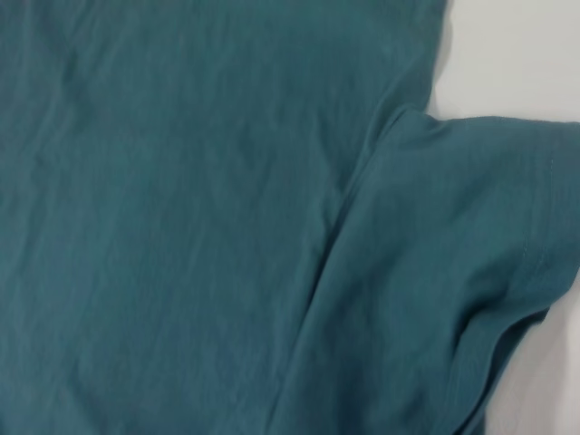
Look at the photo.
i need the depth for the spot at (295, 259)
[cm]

26.8cm.

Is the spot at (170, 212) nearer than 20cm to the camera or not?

No.

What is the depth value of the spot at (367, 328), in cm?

24.5cm.

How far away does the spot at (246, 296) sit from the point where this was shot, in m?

0.269m.

